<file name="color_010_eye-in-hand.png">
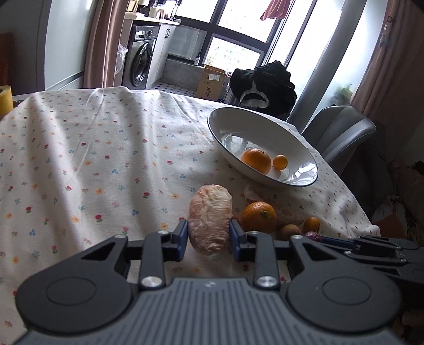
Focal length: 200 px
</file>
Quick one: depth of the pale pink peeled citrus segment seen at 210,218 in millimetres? 133mm.
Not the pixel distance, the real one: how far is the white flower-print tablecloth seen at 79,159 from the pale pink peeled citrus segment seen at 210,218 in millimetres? 178mm.
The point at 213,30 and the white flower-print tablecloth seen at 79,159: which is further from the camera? The point at 213,30.
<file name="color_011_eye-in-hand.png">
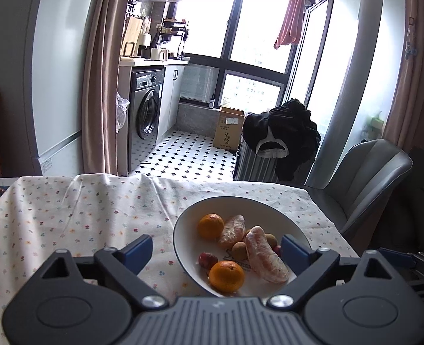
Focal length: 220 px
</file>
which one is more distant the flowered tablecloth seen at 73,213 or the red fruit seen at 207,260 The flowered tablecloth.
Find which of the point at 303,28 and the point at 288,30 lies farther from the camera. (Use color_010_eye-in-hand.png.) The point at 288,30.
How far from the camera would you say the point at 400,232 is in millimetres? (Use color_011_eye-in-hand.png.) 876mm.
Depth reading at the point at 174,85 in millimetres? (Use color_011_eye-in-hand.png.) 2297mm.
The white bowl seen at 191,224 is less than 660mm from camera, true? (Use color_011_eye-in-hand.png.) Yep.
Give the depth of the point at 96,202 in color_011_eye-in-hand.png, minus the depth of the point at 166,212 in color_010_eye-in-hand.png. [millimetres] 157mm.
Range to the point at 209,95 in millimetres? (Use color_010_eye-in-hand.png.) 2306mm.
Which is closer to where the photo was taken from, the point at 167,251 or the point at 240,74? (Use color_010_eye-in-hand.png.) The point at 167,251.
